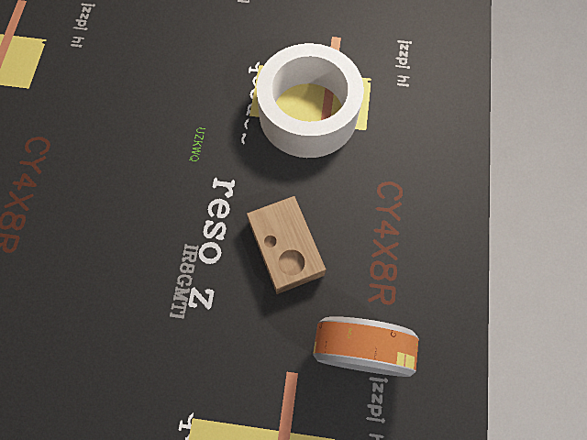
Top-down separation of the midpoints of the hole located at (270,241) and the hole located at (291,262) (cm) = 2.8
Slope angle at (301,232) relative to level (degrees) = 0
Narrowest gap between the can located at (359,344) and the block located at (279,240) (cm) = 4.3
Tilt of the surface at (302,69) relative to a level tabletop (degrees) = 90
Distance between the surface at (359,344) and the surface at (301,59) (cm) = 29.3
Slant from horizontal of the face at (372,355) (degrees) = 1
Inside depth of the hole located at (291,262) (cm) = 0.8
